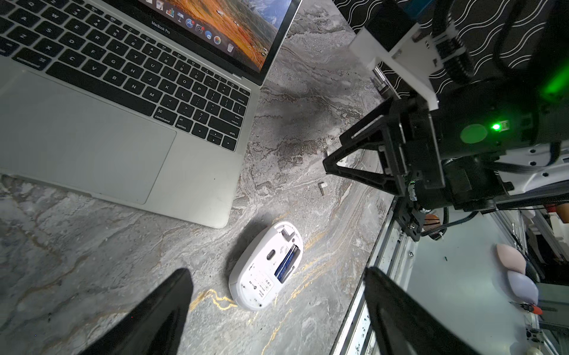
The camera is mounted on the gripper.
**Question:** How far apart, point to point, are the spot at (86,337) and the spot at (118,276) in centimetres?
**Answer:** 4.2 cm

**Question:** Measure the straight-line distance from the spot at (487,269) to the spot at (373,276). In centimetres, please.
**Answer:** 71.6 cm

**Question:** Can you tell how far the spot at (86,337) is from the camera in centimetres?
**Answer:** 15.8 cm

**Question:** Say the depth of the spot at (487,269). In centimetres, please.
**Answer:** 53.7 cm

**Question:** Is the distance from the camera to the spot at (373,276) greater than the distance to the spot at (398,152)? Return a boolean.
**Answer:** false

